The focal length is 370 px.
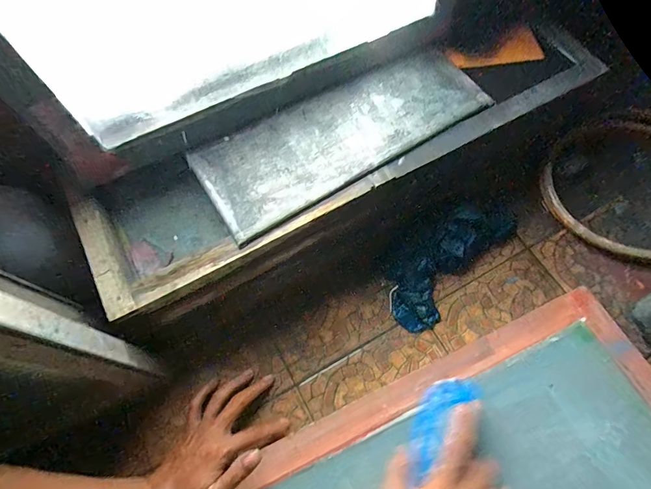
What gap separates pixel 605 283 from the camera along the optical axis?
541 mm

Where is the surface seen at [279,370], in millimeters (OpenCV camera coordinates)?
(-61, 166, 484)

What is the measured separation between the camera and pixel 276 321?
20.10 inches

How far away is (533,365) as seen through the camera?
463mm

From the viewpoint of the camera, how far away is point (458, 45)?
535mm

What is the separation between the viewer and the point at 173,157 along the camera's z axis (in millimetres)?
444

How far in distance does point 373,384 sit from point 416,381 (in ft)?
0.188

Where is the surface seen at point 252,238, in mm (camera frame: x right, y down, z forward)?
(-82, -7, 411)

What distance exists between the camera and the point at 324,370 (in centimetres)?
48.7

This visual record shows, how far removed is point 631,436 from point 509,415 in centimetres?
14.0

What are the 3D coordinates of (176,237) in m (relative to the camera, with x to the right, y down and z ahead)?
(-0.184, -0.009, 0.453)

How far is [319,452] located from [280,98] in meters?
0.432

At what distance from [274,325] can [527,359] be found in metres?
0.331

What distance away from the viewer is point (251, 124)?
0.466m

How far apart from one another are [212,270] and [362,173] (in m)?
0.210

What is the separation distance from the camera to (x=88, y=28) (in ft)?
0.958

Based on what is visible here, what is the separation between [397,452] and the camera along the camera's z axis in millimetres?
398

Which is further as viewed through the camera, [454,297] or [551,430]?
[454,297]

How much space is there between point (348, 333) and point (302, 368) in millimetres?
77

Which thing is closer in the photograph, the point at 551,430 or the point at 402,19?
the point at 551,430

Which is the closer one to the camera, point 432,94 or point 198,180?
point 198,180
